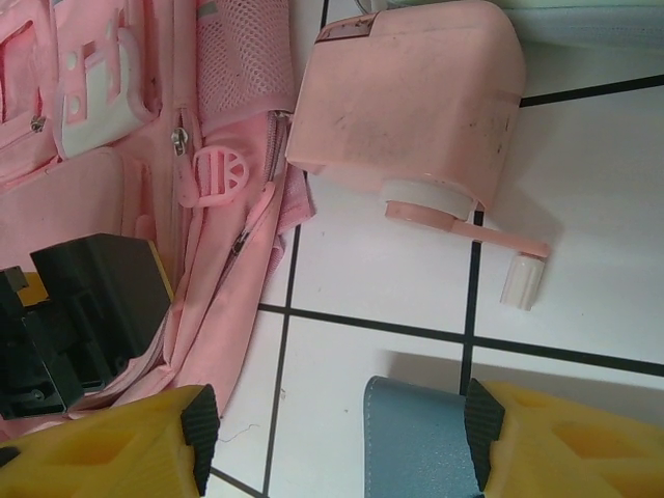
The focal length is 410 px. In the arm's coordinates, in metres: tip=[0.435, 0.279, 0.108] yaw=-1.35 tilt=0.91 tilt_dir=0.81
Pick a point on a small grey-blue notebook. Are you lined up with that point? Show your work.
Small grey-blue notebook: pixel (415, 441)
Going straight down, the gripper lands at: (470, 382)
Error right in the image ~ -0.018 m
Error up in the image ~ -0.022 m
Image right, in the arm's axes = (cos(yaw), sin(yaw)) = (cos(-1.35), sin(-1.35)) = (0.219, -0.976)
Image up, in the arm's axes = (-sin(yaw), cos(yaw)) = (0.976, 0.219)
Move = error right * image right + error up * image up = -0.018 * (0.219, -0.976) + (-0.022) * (0.976, 0.219) = (-0.025, 0.013) m
Goal = tip + move = (0.435, 0.279) + (-0.025, 0.013) = (0.410, 0.292) m
Distance to move = sqrt((-0.025)**2 + 0.013**2) = 0.028 m
Lined up (within 0.02 m)? 0.028 >= 0.02, so no
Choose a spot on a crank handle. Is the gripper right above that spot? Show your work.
Crank handle: pixel (523, 282)
Going straight down, the gripper lands at: (470, 382)
Error right in the image ~ 0.024 m
Error up in the image ~ 0.038 m
Image right, in the arm's axes = (cos(yaw), sin(yaw)) = (cos(-1.35), sin(-1.35)) = (0.219, -0.976)
Image up, in the arm's axes = (-sin(yaw), cos(yaw)) = (0.976, 0.219)
Move = error right * image right + error up * image up = 0.024 * (0.219, -0.976) + 0.038 * (0.976, 0.219) = (0.042, -0.015) m
Goal = tip + move = (0.435, 0.279) + (0.042, -0.015) = (0.477, 0.264) m
Distance to move = sqrt(0.042**2 + (-0.015)**2) = 0.045 m
Lined up (within 0.02 m)? 0.045 >= 0.02, so no
